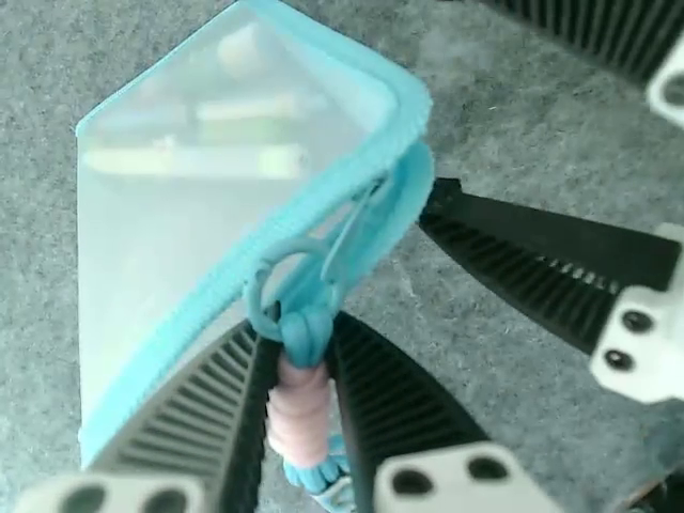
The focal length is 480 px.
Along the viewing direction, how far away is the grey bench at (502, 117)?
23.8 cm.
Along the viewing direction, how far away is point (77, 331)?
28.6 cm.
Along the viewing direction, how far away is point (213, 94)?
23.7 cm.
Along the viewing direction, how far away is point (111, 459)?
7.8 cm.
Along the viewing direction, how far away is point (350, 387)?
9.7 cm.
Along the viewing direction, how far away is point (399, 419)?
8.6 cm.
